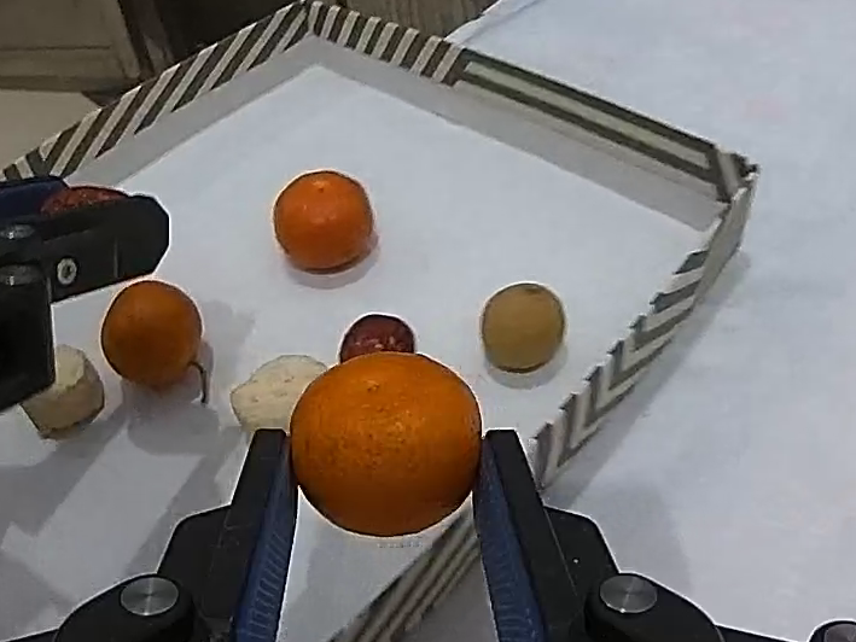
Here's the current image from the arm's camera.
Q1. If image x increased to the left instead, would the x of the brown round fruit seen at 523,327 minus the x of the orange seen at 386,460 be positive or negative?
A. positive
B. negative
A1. B

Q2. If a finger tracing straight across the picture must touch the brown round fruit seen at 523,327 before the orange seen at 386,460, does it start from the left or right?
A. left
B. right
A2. B

